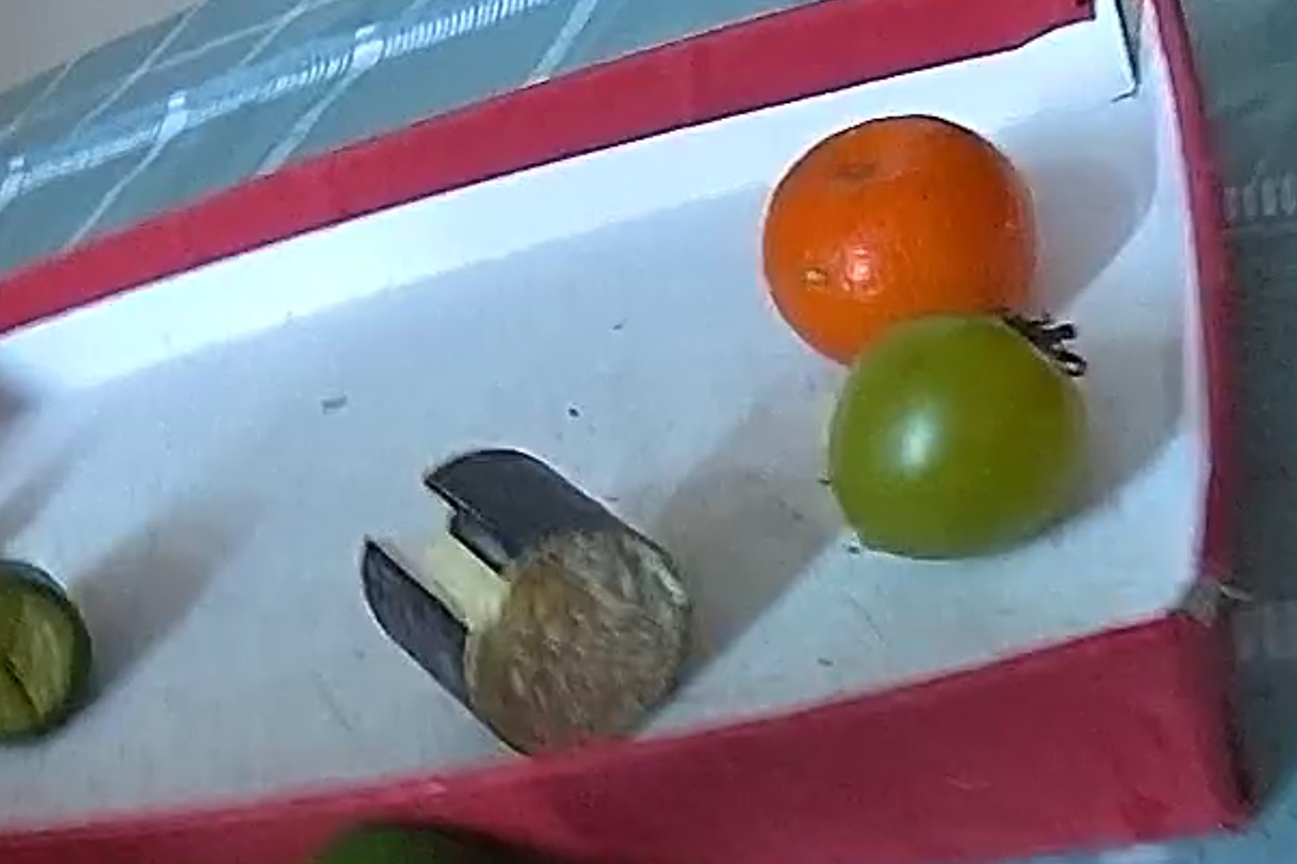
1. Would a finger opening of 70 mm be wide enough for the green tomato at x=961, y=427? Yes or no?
Yes.
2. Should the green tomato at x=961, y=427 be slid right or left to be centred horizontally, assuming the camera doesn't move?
Left.
